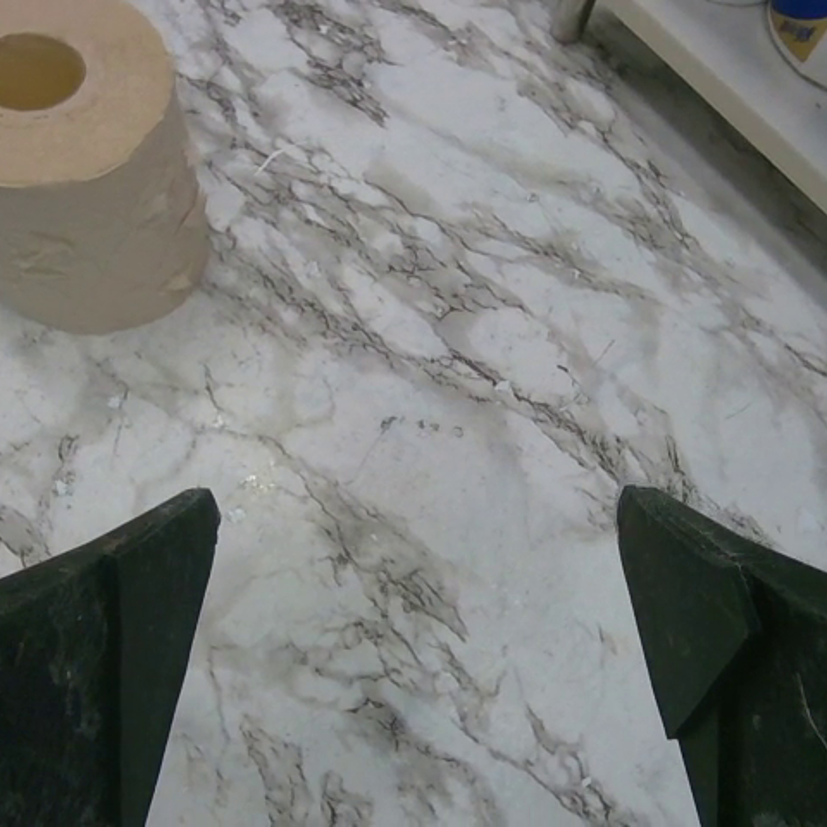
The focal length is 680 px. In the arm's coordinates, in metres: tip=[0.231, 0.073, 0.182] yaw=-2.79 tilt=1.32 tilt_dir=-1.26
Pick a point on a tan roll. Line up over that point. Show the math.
Tan roll: pixel (40, 133)
Where the gripper would land: (368, 618)
Gap right in the picture ≈ -0.136 m
Gap up in the picture ≈ 0.158 m
Picture right, in the arm's axes = (cos(yaw), sin(yaw)) = (cos(-2.79), sin(-2.79)) = (-0.939, -0.344)
Picture up, in the arm's axes = (-sin(yaw), cos(yaw)) = (0.344, -0.939)
Move = gap right × picture right + gap up × picture up = -0.136 × (-0.939, -0.344) + 0.158 × (0.344, -0.939) = (0.182, -0.102) m
Target = tip + move = (0.231, 0.073) + (0.182, -0.102) = (0.413, -0.029) m
Length of the move = √(0.182² + (-0.102)²) = 0.209 m
Lined up already (within 0.02 m)? 0.209 ≥ 0.02, so no
